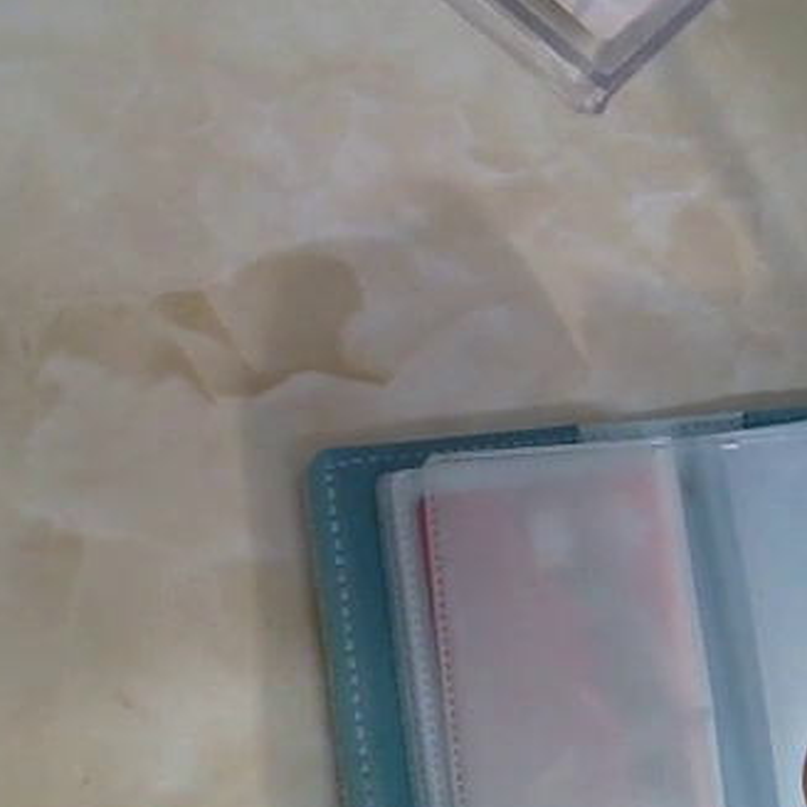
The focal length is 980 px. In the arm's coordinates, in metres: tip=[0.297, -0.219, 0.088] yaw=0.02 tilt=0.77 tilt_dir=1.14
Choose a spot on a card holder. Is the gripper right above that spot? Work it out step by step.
Card holder: pixel (633, 694)
Where the gripper would land: (149, 675)
Error right in the image ≈ 0.088 m
Error up in the image ≈ -0.005 m
Image right, in the arm's axes = (cos(yaw), sin(yaw)) = (cos(0.02), sin(0.02)) = (1.000, 0.020)
Image up, in the arm's axes = (-sin(yaw), cos(yaw)) = (-0.020, 1.000)
Move = error right × image right + error up × image up = 0.088 × (1.000, 0.020) + (-0.005) × (-0.020, 1.000) = (0.088, -0.003) m
Goal = tip + move = (0.297, -0.219) + (0.088, -0.003) = (0.385, -0.222) m
Distance to move = √(0.088² + (-0.003)²) = 0.088 m
Lined up (within 0.02 m)? 0.088 ≥ 0.02, so no
